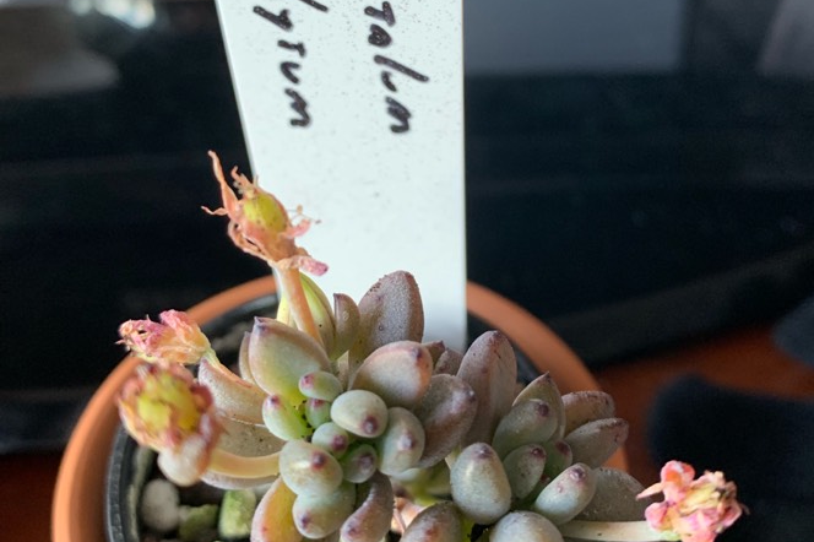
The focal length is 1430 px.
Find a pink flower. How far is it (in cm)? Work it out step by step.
Location: (262, 223)
Edge pixels: (211, 152), (314, 275)
Size in pixels = sqrt((314 - 211)**2 + (275 - 152)**2) = 160 px
Physical size ~ 1.5 cm
Depth = focal length * physical size / size in pixels = 1430 * 1.5 / 160 = 13.4 cm
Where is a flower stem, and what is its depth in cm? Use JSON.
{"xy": [612, 531], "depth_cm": 13.6}
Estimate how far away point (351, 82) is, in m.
0.152
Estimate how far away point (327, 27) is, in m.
0.147
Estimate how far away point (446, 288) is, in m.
0.169
